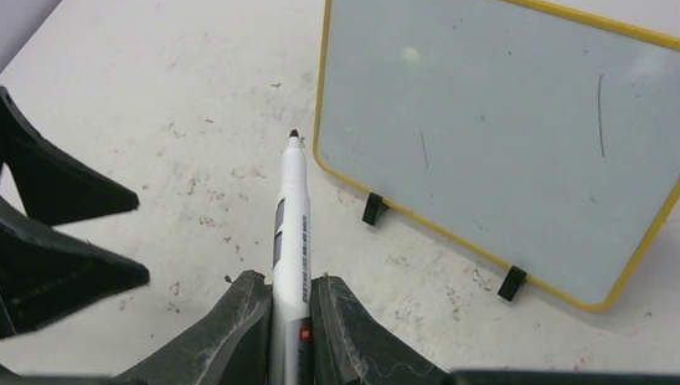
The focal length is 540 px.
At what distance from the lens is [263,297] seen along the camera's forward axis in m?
0.117

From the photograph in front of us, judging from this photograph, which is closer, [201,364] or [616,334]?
[201,364]

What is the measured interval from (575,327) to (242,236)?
0.319m

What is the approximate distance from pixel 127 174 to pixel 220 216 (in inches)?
5.76

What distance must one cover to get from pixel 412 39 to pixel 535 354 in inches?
10.72

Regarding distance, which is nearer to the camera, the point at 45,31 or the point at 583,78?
the point at 583,78

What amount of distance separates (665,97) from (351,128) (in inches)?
9.82

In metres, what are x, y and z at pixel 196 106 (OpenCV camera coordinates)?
(-0.179, -0.107, 0.665)

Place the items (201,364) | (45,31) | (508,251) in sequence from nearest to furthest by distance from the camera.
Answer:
(201,364) → (508,251) → (45,31)

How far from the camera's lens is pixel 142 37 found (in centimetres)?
75.7

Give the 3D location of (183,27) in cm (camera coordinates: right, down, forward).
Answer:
(-22.1, -23.1, 75.0)

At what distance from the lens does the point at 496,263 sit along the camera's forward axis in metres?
0.491

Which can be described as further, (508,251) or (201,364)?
(508,251)

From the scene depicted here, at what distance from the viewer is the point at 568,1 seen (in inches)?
25.02

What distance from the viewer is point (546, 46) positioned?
1.215 feet

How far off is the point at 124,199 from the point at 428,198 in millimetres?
256

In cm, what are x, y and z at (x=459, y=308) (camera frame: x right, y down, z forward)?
(10.4, 10.2, 47.6)

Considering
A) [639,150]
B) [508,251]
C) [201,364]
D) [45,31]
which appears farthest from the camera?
[45,31]

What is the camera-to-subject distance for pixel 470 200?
0.459 metres

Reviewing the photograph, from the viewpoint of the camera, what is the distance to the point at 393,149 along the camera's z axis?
1.596 feet

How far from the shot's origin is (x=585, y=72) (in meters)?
0.363

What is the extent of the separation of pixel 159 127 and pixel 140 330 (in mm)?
261

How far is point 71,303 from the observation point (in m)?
0.296
